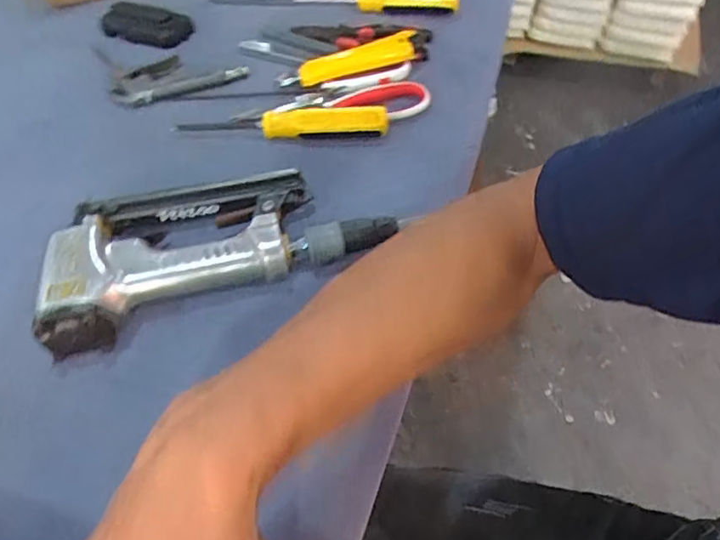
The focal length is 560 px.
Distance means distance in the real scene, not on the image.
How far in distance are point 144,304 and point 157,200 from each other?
0.10m

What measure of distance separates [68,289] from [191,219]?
0.11 metres

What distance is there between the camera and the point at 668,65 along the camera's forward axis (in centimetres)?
157.5

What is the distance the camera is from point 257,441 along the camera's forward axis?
0.709ft

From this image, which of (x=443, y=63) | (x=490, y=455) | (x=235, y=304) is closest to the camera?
(x=235, y=304)

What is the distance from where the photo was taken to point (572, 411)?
1.15 m

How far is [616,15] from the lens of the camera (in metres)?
1.52

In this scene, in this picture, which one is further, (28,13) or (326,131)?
(28,13)

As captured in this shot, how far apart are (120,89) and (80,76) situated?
0.273 feet

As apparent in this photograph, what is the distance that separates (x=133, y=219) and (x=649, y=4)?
1.43 m

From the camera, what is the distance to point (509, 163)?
1.56 metres

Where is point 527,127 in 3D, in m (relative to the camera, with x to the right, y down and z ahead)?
(0.462, -0.392, 1.554)

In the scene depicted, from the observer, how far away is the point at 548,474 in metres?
1.11

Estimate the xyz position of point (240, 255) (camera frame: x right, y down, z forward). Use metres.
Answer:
(-0.087, -0.011, 0.408)

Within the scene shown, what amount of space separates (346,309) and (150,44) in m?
0.52

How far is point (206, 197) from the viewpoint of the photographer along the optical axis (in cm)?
45.3

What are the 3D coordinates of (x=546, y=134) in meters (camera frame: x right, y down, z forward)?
(0.534, -0.388, 1.615)

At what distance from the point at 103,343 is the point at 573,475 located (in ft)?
3.30

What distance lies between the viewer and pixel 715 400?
1.11 meters

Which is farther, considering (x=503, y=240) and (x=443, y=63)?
(x=443, y=63)

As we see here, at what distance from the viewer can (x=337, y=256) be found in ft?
1.39

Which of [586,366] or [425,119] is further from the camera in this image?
[586,366]

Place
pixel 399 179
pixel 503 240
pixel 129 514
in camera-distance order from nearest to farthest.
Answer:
pixel 129 514 < pixel 503 240 < pixel 399 179
